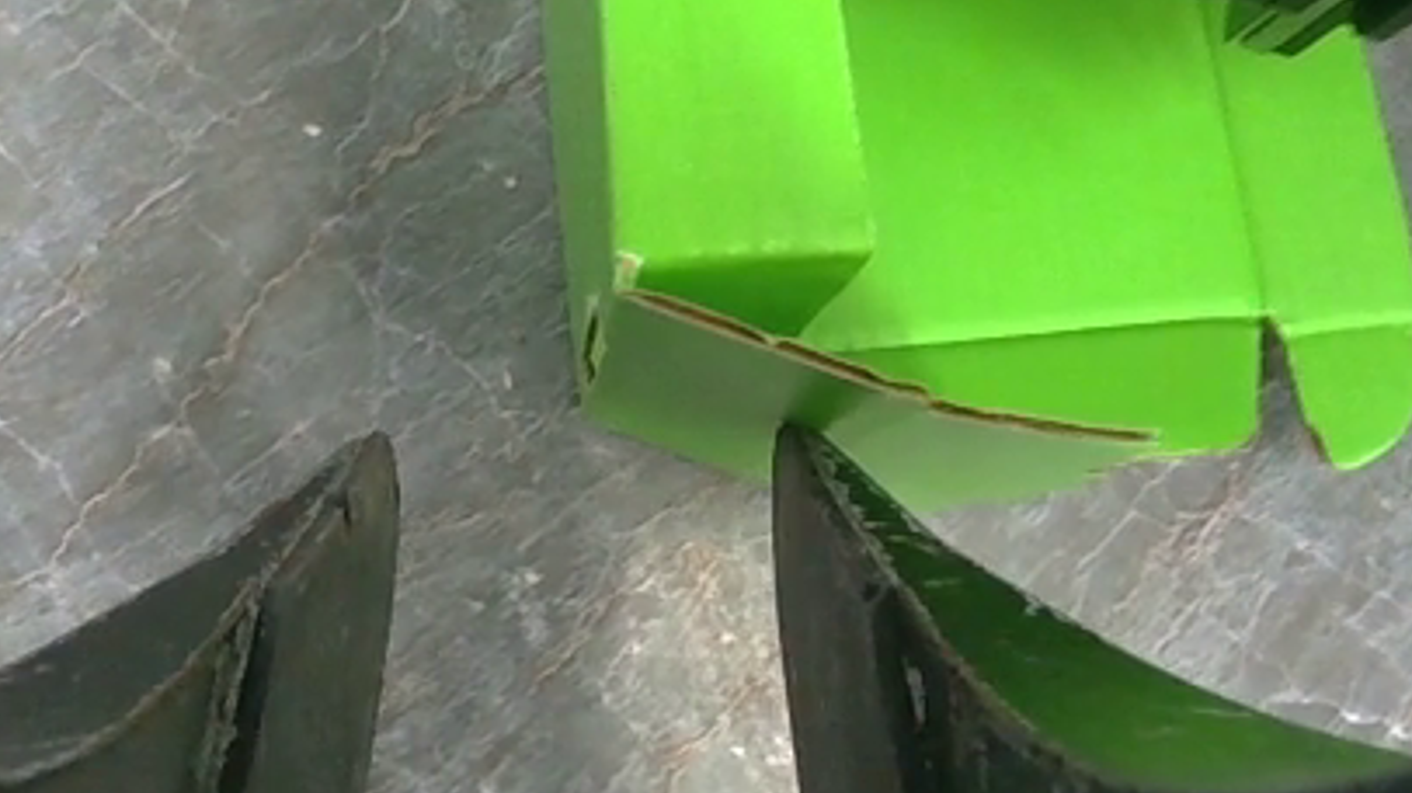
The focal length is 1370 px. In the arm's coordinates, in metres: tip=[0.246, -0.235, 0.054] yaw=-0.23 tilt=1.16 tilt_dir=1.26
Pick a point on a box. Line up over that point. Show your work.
Box: pixel (933, 189)
Spot straight below the gripper: (530, 524)
Error right in the image ~ 0.053 m
Error up in the image ~ 0.043 m
Image right, in the arm's axes = (cos(yaw), sin(yaw)) = (cos(-0.23), sin(-0.23)) = (0.974, -0.228)
Image up, in the arm's axes = (-sin(yaw), cos(yaw)) = (0.228, 0.974)
Move = error right * image right + error up * image up = 0.053 * (0.974, -0.228) + 0.043 * (0.228, 0.974) = (0.061, 0.030) m
Target = tip + move = (0.246, -0.235) + (0.061, 0.030) = (0.307, -0.205) m
Length of the move = sqrt(0.061**2 + 0.030**2) = 0.068 m
Lined up already (within 0.02 m)? 0.068 >= 0.02, so no
